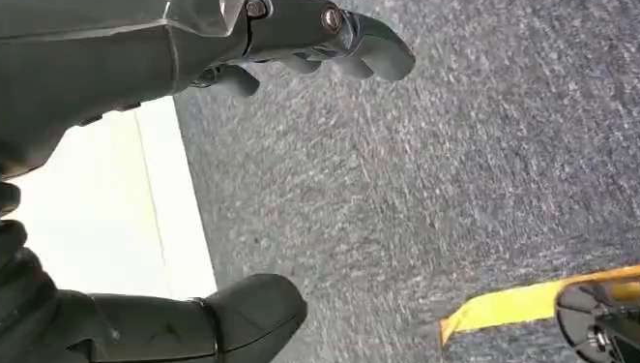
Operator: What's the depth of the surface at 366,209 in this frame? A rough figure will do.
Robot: 0.75 meters
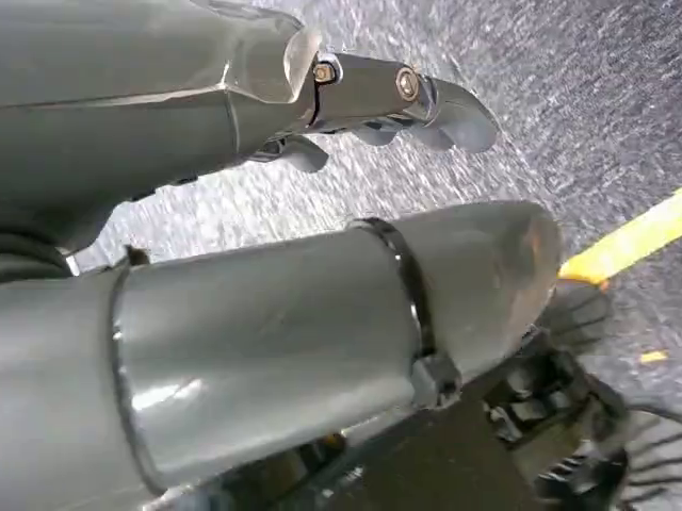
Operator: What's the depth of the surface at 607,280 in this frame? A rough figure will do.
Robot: 0.55 meters
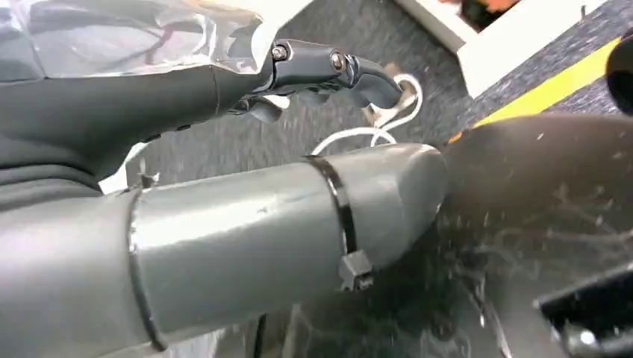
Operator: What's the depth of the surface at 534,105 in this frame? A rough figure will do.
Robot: 0.55 meters
